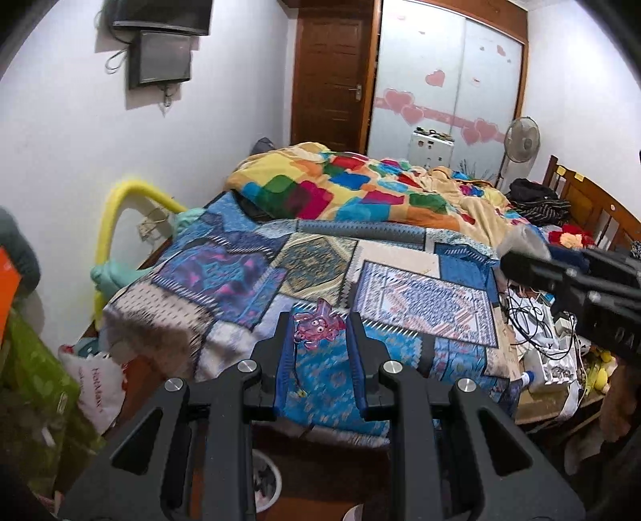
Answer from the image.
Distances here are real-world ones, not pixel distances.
> How far apart, point to point, are the spot at pixel column 250, row 278 and the spot at pixel column 487, row 298?
53.3 centimetres
> Tell me if the spot at pixel column 194, row 120 is nearer to the camera than 200 centimetres. Answer yes or no.
Yes
> What's the depth of the spot at pixel column 161, row 217 in this frame?
111.1 centimetres
